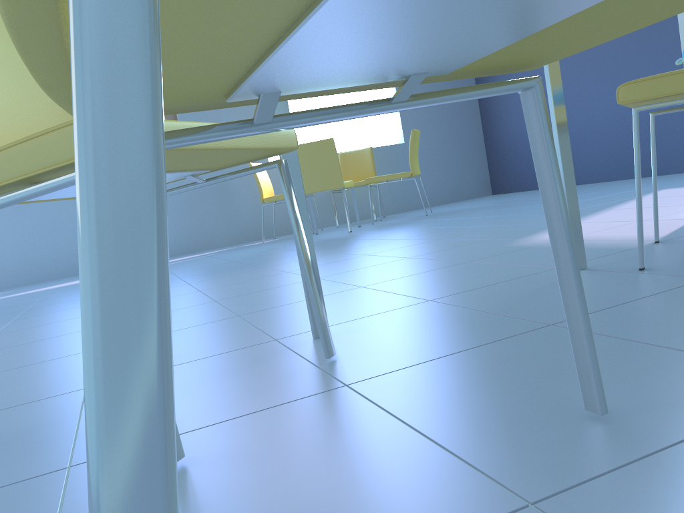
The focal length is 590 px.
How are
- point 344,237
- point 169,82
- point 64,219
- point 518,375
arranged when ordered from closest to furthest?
point 169,82 → point 518,375 → point 344,237 → point 64,219

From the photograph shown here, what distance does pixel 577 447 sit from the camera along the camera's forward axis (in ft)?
1.71

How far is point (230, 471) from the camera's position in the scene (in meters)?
0.60

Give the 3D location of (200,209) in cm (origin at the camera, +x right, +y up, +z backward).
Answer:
(-131, 44, -548)

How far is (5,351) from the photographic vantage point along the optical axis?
164cm

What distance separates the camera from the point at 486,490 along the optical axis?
0.48m

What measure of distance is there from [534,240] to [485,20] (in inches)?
70.3

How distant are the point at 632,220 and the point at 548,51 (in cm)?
184

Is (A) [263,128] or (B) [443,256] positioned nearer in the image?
(A) [263,128]

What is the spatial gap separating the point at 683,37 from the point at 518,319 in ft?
4.50

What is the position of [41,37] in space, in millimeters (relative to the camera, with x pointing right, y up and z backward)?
(-118, 86, -233)

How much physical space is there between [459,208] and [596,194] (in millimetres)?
1323

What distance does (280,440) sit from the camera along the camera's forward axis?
66cm

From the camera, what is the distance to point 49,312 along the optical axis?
2.44 meters

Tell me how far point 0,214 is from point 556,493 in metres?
5.39

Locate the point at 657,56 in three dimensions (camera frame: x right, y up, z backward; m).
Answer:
(2.33, 1.48, -4.38)

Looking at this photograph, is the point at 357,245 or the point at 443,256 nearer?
the point at 443,256

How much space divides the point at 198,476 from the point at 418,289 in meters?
0.93

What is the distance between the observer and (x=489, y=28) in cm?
33

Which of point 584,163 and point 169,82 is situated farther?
point 584,163

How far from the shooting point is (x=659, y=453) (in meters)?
0.49

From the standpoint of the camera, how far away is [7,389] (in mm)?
1155

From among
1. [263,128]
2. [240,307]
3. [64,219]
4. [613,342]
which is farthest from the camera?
[64,219]
